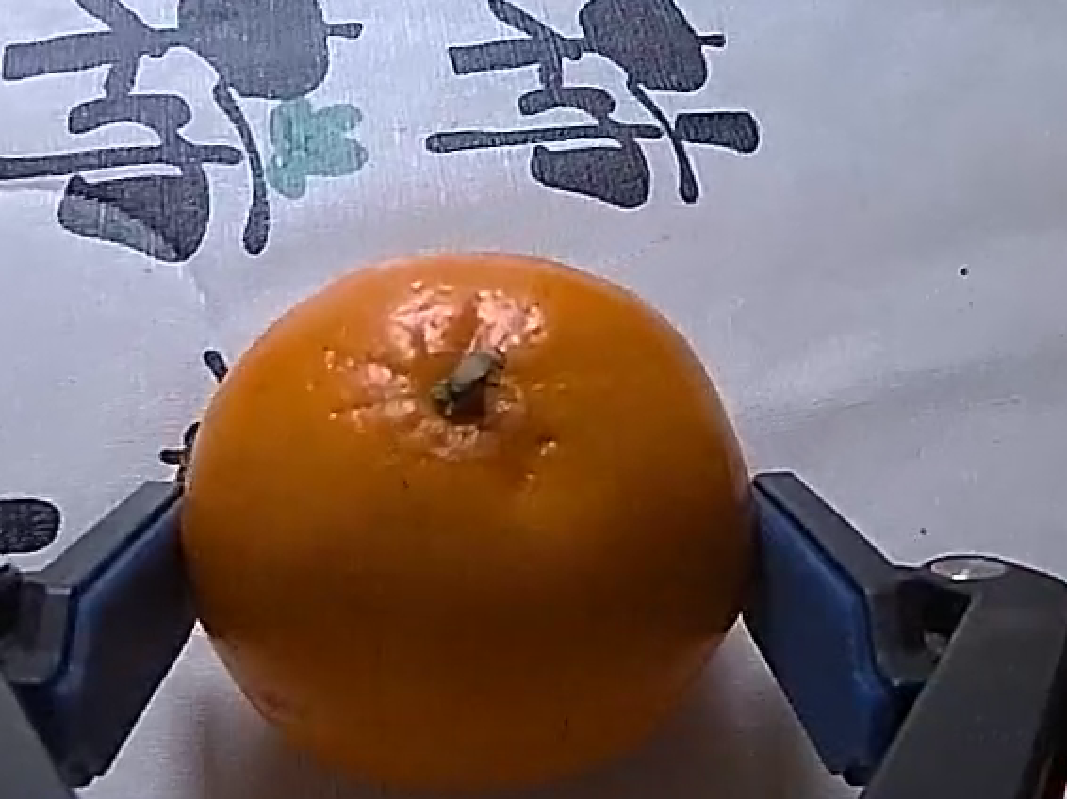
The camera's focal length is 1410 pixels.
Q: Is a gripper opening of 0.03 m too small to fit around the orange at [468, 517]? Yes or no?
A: yes
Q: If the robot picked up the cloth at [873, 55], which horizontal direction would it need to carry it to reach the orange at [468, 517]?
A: left
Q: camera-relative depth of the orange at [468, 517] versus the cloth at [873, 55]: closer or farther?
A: closer
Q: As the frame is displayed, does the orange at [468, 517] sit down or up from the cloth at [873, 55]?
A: down
